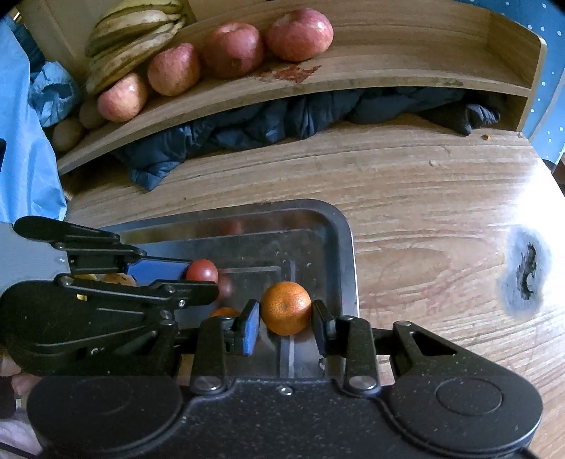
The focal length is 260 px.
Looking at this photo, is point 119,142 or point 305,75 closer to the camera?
point 305,75

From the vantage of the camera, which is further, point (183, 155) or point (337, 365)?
point (183, 155)

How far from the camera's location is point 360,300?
0.17m

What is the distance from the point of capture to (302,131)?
0.824 ft

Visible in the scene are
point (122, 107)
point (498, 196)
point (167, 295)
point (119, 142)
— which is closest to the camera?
point (167, 295)

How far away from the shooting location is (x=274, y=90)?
0.21 metres

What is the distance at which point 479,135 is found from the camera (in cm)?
22.0

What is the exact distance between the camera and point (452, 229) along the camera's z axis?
0.592ft

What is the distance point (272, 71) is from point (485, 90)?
238 mm

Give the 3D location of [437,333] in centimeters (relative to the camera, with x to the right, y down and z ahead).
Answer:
(10.1, 6.0, 14.8)

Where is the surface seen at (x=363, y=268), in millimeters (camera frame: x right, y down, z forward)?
(55, 18, 183)

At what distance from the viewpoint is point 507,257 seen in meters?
0.16

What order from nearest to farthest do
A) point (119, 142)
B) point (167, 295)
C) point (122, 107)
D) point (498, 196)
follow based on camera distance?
point (167, 295), point (498, 196), point (122, 107), point (119, 142)

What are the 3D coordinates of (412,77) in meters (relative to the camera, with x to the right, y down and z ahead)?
(0.118, -0.154, 0.189)

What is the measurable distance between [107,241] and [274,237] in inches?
5.10

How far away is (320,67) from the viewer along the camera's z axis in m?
0.22

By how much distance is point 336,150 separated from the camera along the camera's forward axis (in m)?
0.25

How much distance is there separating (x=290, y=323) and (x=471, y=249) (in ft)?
0.49

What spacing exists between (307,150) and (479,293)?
0.20 metres

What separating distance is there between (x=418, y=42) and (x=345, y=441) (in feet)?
1.20

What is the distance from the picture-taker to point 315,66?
0.718 feet

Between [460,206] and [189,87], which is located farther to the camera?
[189,87]

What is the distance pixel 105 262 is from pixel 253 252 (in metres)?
0.11
